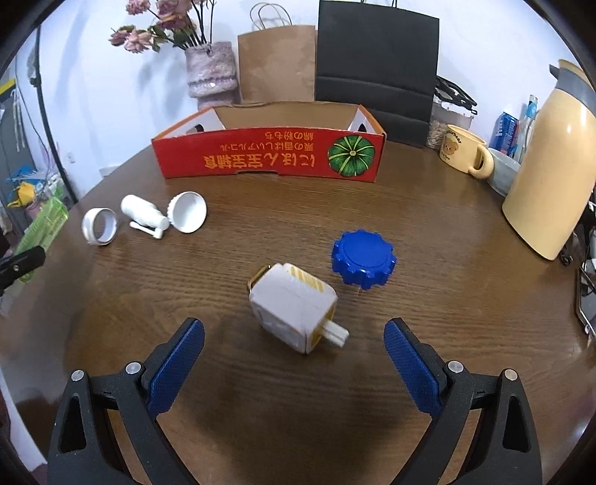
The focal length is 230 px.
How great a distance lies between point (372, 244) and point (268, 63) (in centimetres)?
50.3

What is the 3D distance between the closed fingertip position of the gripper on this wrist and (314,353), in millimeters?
31

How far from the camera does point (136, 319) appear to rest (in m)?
0.148

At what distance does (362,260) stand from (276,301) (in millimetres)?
80

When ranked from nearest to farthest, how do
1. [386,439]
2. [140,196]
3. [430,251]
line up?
1. [386,439]
2. [430,251]
3. [140,196]

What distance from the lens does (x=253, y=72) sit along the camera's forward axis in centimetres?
42.3

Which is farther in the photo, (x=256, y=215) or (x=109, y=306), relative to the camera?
(x=256, y=215)

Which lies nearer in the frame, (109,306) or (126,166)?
(109,306)

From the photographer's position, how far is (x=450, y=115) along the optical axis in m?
0.336

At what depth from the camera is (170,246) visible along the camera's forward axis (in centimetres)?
20.4

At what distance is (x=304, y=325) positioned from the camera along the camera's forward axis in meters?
0.110

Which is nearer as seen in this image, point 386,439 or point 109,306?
point 386,439

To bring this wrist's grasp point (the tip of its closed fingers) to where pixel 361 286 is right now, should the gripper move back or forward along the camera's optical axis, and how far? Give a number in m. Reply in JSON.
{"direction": "forward", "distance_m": 0.040}

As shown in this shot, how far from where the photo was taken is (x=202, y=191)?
27.2cm

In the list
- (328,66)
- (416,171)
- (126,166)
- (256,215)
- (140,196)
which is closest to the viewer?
(256,215)

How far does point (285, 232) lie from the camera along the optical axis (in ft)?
0.702

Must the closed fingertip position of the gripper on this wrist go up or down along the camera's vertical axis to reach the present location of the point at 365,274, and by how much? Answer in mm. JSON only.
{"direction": "up", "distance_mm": 22}

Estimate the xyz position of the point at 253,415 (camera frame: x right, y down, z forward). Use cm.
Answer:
(-2.4, 9.5, 10.8)

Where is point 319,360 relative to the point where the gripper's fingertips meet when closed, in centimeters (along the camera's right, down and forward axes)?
(1.4, 3.1, 0.4)

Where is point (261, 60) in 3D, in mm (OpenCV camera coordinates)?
(-79, -457, 396)

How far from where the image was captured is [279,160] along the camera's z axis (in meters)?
0.273

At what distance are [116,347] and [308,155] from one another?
28.4 cm

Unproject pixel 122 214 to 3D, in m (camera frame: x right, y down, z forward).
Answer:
(-0.240, -0.055, 0.250)

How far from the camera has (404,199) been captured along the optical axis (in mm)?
256

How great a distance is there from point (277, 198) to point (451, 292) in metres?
0.204

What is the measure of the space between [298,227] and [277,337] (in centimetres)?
11.2

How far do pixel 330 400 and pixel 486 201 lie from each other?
1.234ft
